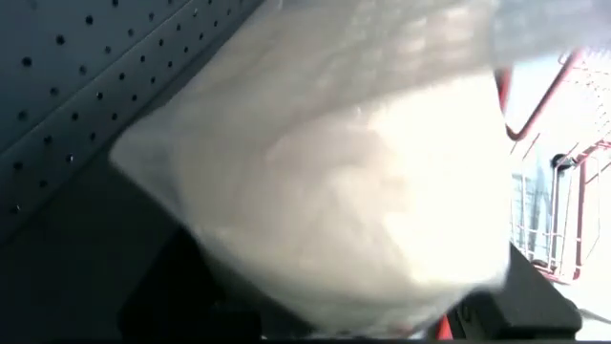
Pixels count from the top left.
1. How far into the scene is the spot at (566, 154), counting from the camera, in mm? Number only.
1383
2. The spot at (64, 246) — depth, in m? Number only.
0.212
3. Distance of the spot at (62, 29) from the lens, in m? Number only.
0.197
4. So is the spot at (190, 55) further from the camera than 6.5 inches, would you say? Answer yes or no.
Yes
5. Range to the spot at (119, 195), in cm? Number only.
23.4
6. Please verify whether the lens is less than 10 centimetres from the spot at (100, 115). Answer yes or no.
No
